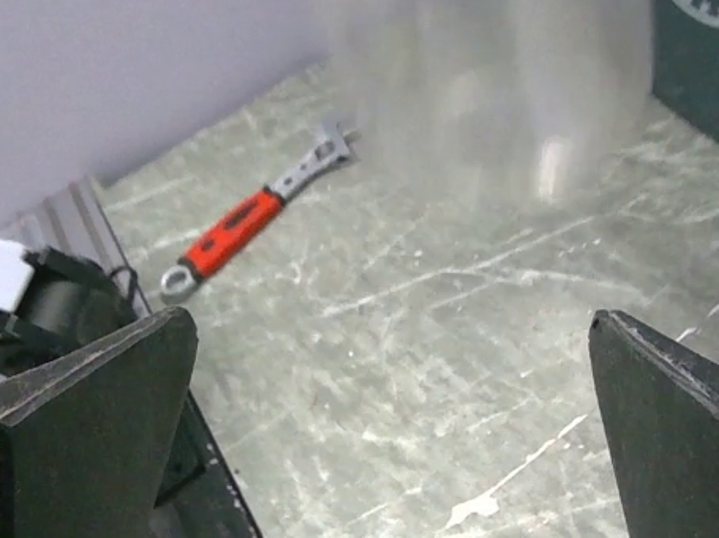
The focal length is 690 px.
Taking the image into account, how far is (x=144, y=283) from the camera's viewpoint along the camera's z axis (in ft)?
2.108

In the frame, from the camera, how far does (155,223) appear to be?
2.264ft

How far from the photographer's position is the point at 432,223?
584 millimetres

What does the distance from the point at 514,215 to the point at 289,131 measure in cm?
27.0

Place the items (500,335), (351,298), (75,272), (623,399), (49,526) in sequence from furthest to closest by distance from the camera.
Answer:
(351,298)
(500,335)
(75,272)
(623,399)
(49,526)

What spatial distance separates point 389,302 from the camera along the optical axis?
54.9cm

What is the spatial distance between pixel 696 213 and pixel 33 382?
20.25 inches

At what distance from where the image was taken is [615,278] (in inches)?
19.63

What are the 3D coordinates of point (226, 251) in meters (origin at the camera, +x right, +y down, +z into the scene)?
(-0.116, -0.016, 0.622)

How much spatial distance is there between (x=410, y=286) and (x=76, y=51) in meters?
0.394

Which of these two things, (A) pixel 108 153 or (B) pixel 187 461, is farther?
(A) pixel 108 153

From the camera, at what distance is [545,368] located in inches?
18.71

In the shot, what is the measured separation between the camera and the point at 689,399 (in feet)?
0.300

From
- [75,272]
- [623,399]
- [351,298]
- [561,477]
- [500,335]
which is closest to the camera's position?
[623,399]

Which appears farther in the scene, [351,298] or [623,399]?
[351,298]

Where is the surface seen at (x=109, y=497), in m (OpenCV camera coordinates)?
(-0.040, 0.037, 0.115)

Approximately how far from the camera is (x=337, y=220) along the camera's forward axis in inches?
24.35

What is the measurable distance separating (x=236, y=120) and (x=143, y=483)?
2.166 feet

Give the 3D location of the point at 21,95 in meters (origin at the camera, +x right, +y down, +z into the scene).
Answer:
(-0.317, -0.164, 0.665)

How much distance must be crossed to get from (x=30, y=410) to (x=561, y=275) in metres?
0.465

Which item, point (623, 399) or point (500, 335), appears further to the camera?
point (500, 335)

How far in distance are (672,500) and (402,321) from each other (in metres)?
0.435

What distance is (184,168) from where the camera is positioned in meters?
0.728
